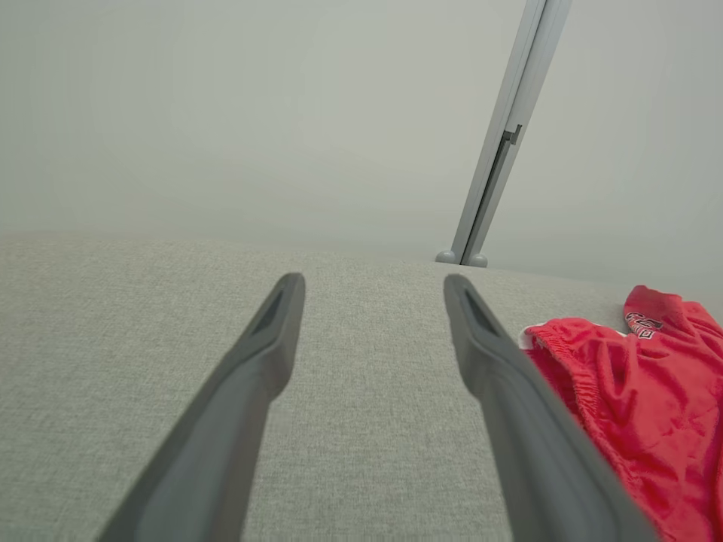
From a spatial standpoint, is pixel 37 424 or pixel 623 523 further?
pixel 37 424

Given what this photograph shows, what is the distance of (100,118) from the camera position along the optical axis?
1.992ft

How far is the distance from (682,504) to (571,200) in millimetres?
611

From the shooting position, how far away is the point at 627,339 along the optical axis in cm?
28.4

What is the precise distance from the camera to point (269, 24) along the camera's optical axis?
0.539 meters

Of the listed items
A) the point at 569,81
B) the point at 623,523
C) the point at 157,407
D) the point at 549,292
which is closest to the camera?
the point at 623,523

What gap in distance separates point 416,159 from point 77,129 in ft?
1.870

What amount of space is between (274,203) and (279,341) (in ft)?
2.089

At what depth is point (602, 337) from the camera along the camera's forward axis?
24.8 centimetres

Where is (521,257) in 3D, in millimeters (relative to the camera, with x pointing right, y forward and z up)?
(338, 755, 29)

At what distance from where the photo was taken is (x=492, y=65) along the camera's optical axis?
56.4 cm

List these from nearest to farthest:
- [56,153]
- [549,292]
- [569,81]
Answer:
[549,292]
[569,81]
[56,153]

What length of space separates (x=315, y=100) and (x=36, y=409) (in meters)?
0.533

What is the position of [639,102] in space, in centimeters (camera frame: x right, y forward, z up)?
(48.4, 58.9, 29.3)

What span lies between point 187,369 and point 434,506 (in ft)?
0.571

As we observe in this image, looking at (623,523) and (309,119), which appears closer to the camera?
(623,523)

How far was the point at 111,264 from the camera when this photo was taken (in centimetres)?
35.4

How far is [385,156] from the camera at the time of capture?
25.27 inches

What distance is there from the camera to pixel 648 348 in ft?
0.946

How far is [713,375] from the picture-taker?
0.275 m

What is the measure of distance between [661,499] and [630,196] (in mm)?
672

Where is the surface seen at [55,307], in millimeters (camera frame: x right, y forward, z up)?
(-233, 289, -28)

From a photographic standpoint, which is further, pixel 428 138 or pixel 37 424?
pixel 428 138
